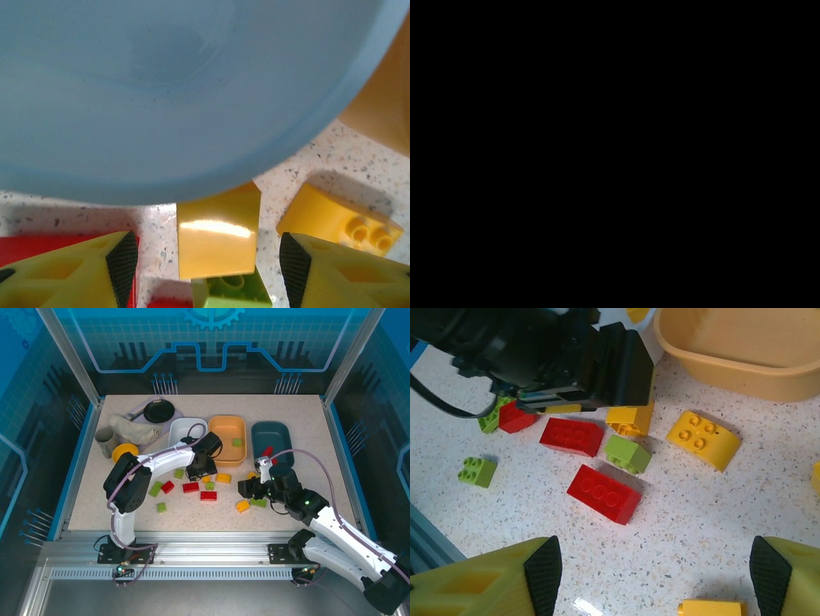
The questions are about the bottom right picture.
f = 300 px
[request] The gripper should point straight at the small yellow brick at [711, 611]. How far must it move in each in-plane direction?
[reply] Jog 38 millimetres right and 113 millimetres down.
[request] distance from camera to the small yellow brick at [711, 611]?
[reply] Looks like 195 millimetres.
